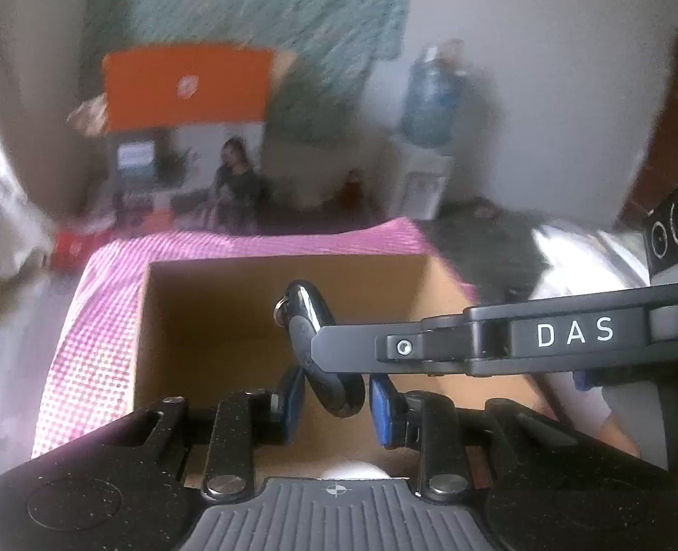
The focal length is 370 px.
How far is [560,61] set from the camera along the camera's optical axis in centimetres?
149.1

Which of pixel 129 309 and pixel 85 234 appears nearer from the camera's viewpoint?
pixel 129 309

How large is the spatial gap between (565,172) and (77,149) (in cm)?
247.2

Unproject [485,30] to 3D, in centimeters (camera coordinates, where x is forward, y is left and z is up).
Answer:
(136.0, -66.5, 112.7)

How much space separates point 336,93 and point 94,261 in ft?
4.204

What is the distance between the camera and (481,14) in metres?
1.311

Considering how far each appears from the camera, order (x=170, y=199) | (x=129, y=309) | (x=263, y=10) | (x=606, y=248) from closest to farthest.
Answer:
(x=129, y=309) → (x=606, y=248) → (x=170, y=199) → (x=263, y=10)

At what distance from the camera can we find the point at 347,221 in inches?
61.13

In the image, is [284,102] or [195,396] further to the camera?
[284,102]

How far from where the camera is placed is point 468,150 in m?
1.729

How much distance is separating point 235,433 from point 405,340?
0.193 ft

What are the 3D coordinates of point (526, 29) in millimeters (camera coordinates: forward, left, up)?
(1374, -905, 1203)

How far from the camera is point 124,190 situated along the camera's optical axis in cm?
84.9

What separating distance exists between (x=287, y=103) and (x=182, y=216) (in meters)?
0.745

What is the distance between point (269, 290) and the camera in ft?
1.218

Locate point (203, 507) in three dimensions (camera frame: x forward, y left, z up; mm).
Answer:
(54, 24, -41)

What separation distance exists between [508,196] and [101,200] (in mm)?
1985

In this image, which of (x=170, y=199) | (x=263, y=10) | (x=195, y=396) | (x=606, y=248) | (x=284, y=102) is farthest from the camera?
(x=284, y=102)

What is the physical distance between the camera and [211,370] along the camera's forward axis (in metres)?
0.356

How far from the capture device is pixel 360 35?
1.307 metres

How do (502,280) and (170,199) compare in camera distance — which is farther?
(502,280)

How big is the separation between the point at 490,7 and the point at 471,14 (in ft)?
0.384

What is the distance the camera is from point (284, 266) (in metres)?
0.360
